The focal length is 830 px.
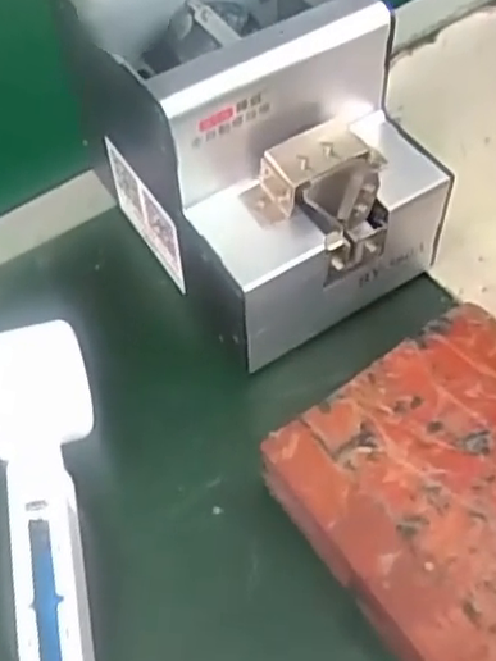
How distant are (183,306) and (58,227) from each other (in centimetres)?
11.1

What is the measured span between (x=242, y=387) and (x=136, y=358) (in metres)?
0.060

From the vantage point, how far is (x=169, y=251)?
1.429ft

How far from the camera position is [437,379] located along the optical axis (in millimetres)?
385

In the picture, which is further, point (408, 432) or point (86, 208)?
point (86, 208)

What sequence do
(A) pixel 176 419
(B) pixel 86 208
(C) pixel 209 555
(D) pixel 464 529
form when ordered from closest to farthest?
(D) pixel 464 529 → (C) pixel 209 555 → (A) pixel 176 419 → (B) pixel 86 208

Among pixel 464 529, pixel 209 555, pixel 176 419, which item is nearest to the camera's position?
pixel 464 529

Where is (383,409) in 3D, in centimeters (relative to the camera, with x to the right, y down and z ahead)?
(6.0, 3.4, 37.9)

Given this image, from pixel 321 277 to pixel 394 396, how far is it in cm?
6.4

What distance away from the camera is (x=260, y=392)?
43.0 centimetres

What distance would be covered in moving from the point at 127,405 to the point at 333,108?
0.182 metres

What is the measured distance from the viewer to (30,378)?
397 millimetres

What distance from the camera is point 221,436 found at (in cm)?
42.2

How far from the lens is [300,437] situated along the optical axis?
14.72 inches

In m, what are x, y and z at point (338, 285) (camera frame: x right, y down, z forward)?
(0.045, -0.023, 0.413)

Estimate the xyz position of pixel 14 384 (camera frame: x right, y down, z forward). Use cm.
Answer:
(-10.9, 2.5, 39.6)

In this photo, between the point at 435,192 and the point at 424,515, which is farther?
the point at 435,192

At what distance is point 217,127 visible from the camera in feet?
1.177

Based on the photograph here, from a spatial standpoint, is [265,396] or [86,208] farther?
[86,208]

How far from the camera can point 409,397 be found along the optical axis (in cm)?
38.1

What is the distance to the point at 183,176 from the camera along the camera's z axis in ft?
1.225

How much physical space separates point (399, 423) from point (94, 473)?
0.145 metres

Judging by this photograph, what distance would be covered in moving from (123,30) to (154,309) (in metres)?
0.150
